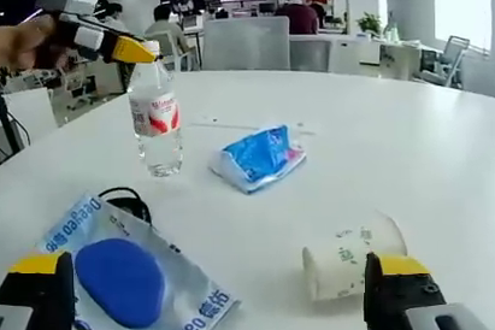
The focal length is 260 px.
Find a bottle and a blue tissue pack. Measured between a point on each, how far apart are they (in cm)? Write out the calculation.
Bottle: pixel (155, 111), depth ~ 30.3 cm
Blue tissue pack: pixel (261, 157), depth ~ 39.8 cm
Offset in the image plane ~ 15.9 cm
Depth offset = 39.8 - 30.3 = 9.5 cm
Straight-line distance = sqrt(offset in the image plane**2 + depth offset**2) = sqrt(15.9**2 + 9.5**2) = 18.5 cm
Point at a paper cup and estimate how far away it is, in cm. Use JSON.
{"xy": [334, 259], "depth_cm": 17.7}
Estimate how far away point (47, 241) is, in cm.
24.8
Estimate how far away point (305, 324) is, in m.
0.175
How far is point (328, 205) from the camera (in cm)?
31.1
